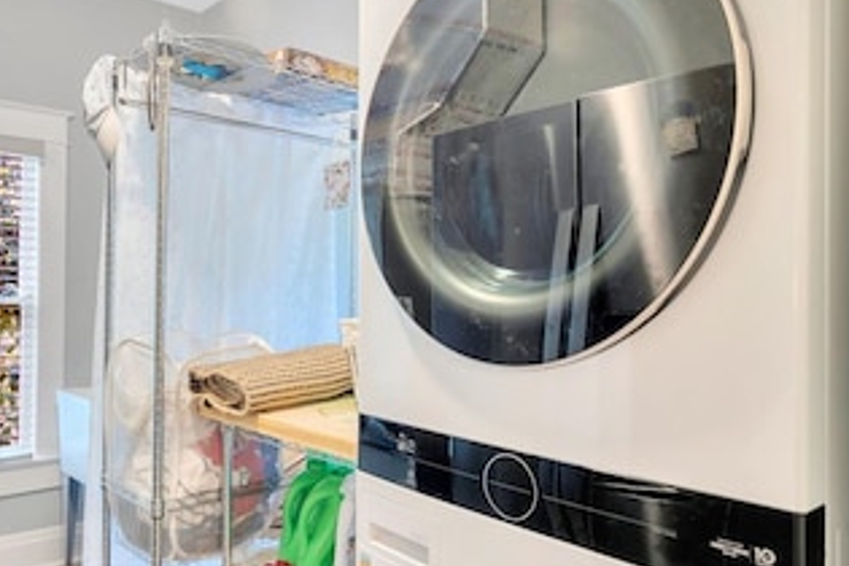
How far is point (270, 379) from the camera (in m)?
1.50
